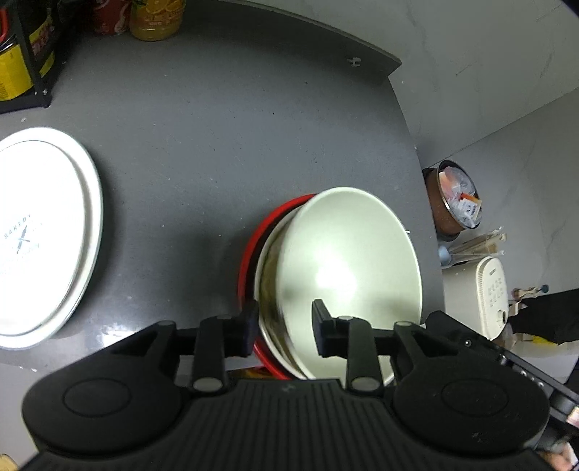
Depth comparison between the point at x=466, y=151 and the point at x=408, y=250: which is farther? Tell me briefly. It's the point at x=466, y=151.
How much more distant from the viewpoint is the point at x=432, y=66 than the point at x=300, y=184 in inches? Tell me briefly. Around 5.1 in deeper.
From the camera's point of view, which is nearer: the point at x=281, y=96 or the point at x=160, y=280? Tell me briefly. the point at x=160, y=280
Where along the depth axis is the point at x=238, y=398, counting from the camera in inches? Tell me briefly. It's about 2.2 in away.
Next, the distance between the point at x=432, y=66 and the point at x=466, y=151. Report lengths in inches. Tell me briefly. I'd say 20.2 in.
